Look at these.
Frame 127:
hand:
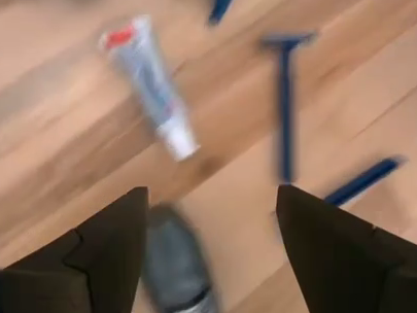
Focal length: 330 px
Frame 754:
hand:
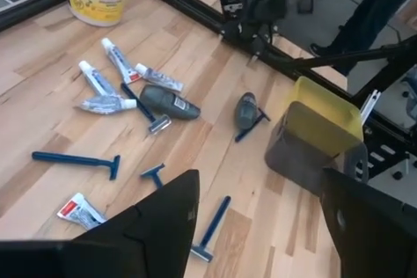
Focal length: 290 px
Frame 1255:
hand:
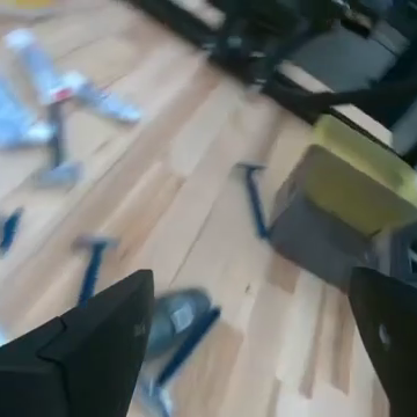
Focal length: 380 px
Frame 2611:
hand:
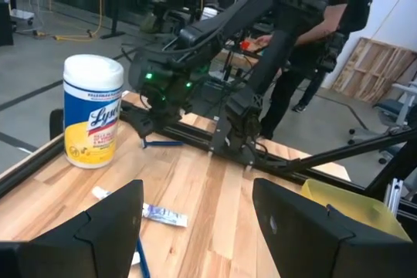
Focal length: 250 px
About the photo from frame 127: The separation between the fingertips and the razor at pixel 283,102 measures 16 cm.
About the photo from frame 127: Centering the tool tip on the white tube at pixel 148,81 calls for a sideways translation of 4 cm to the left.
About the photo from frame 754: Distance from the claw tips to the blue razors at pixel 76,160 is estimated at 39 cm.
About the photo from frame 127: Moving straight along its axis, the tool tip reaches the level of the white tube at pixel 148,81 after 12 cm.
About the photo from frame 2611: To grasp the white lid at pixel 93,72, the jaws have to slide left.
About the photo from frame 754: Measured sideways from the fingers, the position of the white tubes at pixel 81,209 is 22 cm to the left.
